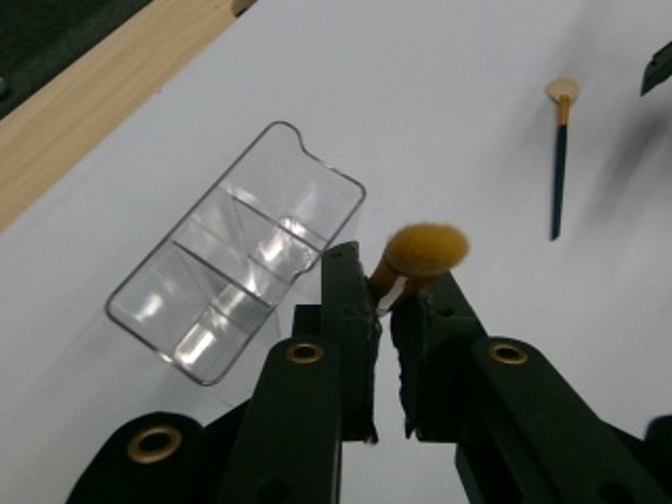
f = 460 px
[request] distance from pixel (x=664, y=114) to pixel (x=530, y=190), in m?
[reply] 0.164 m
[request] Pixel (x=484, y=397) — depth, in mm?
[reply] 68 mm
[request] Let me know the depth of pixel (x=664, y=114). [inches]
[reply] 15.7 in
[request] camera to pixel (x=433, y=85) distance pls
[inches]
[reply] 15.5 in
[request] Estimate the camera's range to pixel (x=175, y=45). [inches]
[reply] 16.5 in
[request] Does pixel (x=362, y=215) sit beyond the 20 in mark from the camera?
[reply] No
